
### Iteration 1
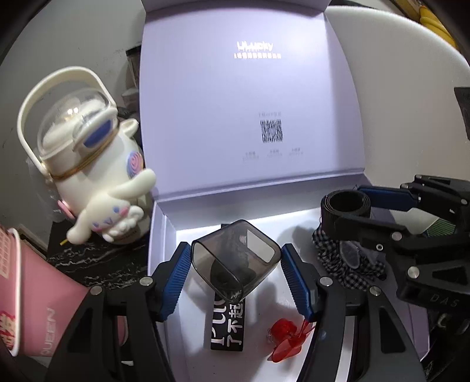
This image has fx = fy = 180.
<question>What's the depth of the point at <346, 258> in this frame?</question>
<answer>5.5 inches or so.</answer>
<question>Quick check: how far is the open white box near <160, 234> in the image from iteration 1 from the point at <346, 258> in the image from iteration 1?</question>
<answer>~6.8 inches</answer>

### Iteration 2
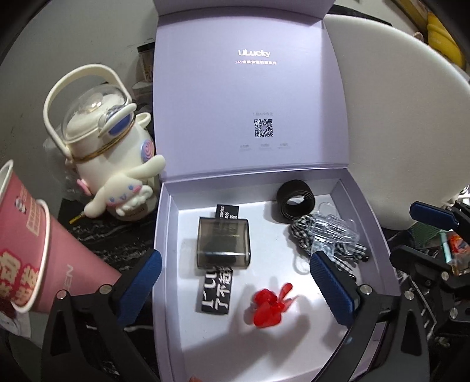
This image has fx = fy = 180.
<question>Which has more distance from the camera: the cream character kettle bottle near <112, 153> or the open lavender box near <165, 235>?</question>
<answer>The farther one is the open lavender box.</answer>
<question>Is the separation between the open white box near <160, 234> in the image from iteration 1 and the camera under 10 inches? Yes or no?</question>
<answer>Yes</answer>

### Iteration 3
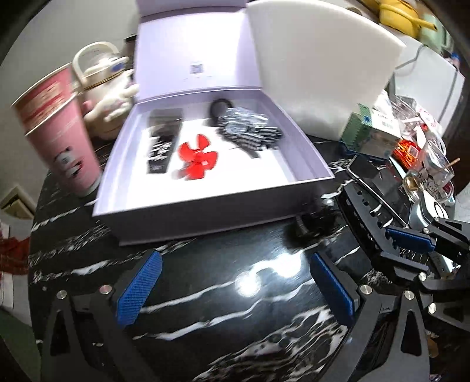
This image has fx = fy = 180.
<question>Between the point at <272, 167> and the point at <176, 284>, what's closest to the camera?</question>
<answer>Closer: the point at <176, 284></answer>
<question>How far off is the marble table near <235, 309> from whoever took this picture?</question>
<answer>Looks like 5.4 inches.</answer>
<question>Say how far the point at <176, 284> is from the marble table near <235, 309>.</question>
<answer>About 2.3 inches, straight-line.</answer>
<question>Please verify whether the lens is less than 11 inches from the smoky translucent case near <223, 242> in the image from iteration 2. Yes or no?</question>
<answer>Yes</answer>
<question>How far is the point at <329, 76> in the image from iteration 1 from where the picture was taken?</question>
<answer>I'd estimate 5.3 inches.</answer>
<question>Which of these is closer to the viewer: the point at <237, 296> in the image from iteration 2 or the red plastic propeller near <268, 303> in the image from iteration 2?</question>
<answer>Pretty sure it's the red plastic propeller near <268, 303> in the image from iteration 2.</answer>
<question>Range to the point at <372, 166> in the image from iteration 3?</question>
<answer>Depth: 9.9 inches.</answer>
